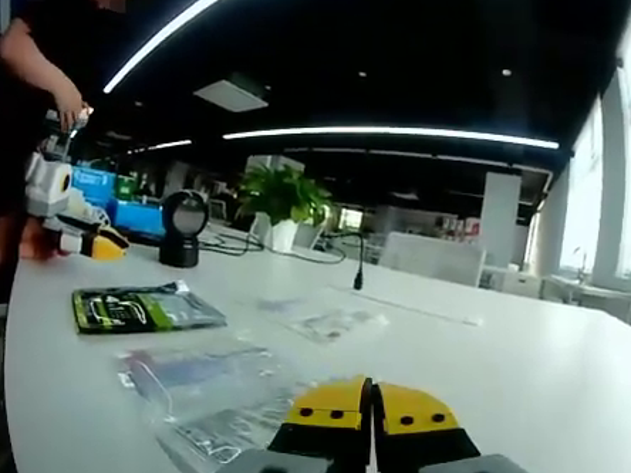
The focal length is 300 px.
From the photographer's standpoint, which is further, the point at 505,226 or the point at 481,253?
the point at 505,226

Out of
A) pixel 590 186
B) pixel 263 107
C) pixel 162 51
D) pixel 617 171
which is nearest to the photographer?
pixel 617 171

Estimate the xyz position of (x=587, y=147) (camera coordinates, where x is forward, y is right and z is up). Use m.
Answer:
(2.204, 2.923, 1.035)

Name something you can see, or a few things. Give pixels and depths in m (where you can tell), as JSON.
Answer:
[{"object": "green-and-black packet", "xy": [147, 304], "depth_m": 0.267}, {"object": "person", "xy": [17, 141]}, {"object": "clear packet", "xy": [203, 374]}]

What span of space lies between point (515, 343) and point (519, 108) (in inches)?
139.90

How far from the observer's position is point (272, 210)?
41.23 inches

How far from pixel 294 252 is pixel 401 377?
3.110 feet

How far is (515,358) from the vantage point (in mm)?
274

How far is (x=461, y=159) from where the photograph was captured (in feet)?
14.26

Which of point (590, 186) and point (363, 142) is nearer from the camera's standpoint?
point (590, 186)

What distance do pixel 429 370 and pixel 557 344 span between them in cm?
26.0

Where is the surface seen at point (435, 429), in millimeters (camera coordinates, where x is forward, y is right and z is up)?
(66, 30, -54)

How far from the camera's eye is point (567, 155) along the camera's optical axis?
10.205 feet

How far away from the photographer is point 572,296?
1.14m

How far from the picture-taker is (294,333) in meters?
0.31

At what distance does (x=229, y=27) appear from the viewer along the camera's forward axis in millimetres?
2636

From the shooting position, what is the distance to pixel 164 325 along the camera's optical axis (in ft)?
0.80

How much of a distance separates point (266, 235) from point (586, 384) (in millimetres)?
1039
